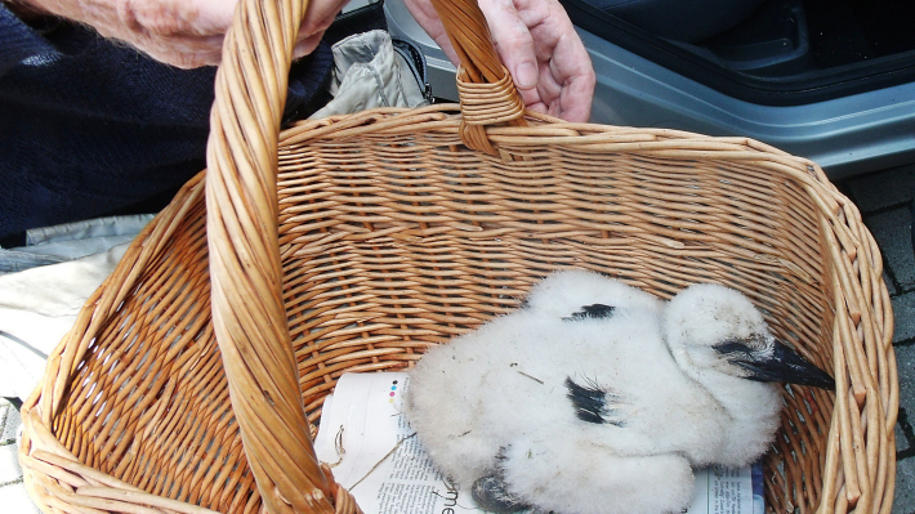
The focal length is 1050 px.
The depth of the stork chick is 68 centimeters.
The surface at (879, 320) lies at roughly 59 centimeters from the camera.
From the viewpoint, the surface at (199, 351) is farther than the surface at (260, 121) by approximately 26 centimeters.
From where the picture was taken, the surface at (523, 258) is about 81 centimeters away.
